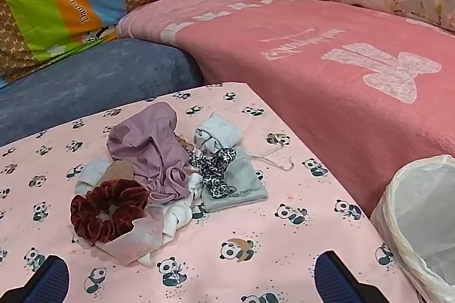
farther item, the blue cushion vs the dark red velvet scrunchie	blue cushion
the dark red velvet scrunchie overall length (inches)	3.5
